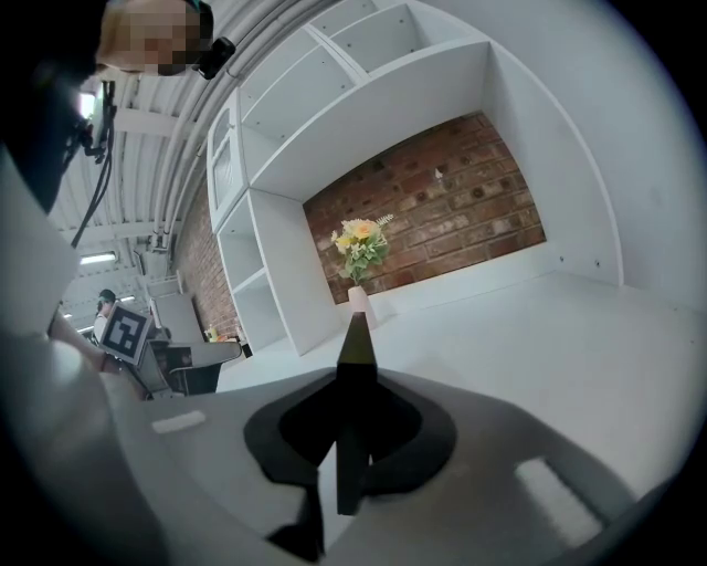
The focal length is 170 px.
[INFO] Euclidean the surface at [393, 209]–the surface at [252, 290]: 0.604m
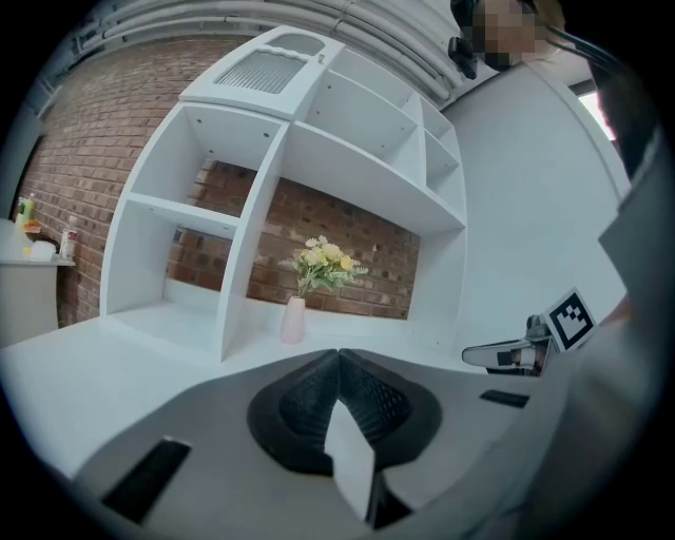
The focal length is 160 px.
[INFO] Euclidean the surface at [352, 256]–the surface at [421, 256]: 0.340m
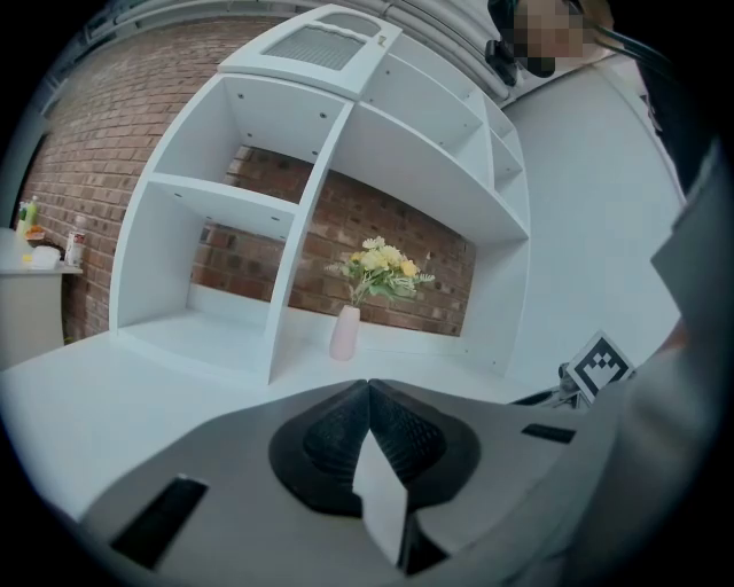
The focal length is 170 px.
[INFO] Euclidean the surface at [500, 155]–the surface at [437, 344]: 0.795m
